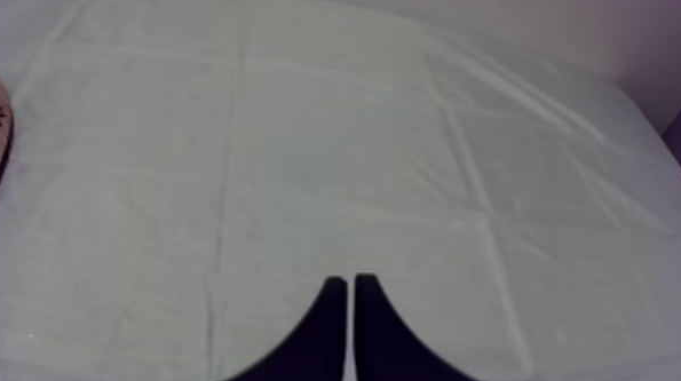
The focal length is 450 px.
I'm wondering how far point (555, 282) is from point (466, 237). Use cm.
distance from point (466, 237) to point (555, 282) is roughly 8.9 centimetres

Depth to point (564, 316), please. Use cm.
Relative to the camera, point (564, 316) sits at a depth of 31.6 centimetres.

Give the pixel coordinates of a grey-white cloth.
(349, 143)

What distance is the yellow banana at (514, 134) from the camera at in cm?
I don't see the yellow banana anywhere in the frame.

